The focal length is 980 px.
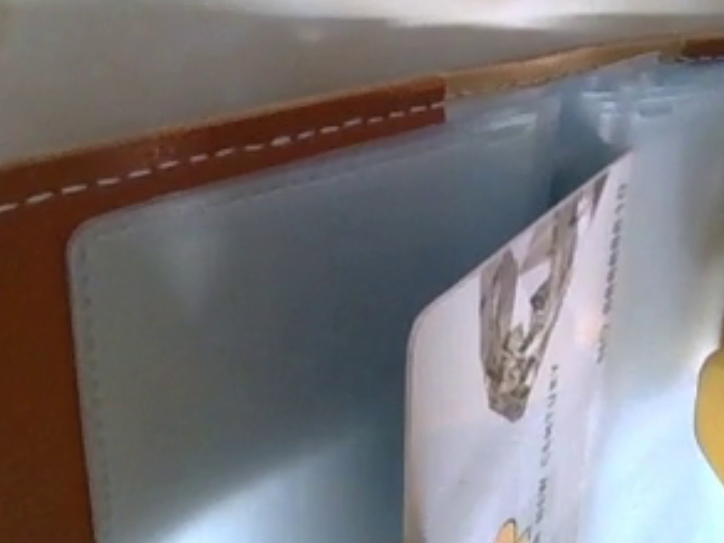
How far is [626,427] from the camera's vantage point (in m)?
0.141

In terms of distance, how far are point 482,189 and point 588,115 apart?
16mm

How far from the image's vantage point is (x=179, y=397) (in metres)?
0.102

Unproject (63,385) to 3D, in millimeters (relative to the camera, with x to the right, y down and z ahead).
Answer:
(-28, 11, 95)

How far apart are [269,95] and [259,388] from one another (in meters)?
0.032

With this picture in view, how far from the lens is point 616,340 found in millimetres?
131

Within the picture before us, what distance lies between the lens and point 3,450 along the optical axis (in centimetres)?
9.4

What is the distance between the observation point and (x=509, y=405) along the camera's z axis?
0.371ft

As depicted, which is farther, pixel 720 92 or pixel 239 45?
pixel 720 92

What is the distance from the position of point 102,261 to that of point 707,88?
8.1 cm

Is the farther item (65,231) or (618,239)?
(618,239)

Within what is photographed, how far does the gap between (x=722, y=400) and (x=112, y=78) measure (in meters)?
0.089

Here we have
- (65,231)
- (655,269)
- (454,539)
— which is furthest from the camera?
(655,269)

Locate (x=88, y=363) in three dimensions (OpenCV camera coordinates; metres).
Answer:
(-0.026, 0.009, 0.095)

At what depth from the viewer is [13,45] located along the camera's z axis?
0.089 m

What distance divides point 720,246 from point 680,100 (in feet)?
0.089

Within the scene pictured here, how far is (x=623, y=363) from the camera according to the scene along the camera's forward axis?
0.134 metres

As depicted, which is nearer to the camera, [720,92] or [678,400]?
[720,92]

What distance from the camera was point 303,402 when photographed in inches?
4.42

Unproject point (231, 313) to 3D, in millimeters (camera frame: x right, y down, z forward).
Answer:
(-13, 4, 101)

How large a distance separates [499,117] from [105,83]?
0.145 feet

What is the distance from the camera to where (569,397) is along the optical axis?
0.410 feet

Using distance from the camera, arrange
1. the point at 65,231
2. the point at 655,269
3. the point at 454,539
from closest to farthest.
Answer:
the point at 65,231, the point at 454,539, the point at 655,269
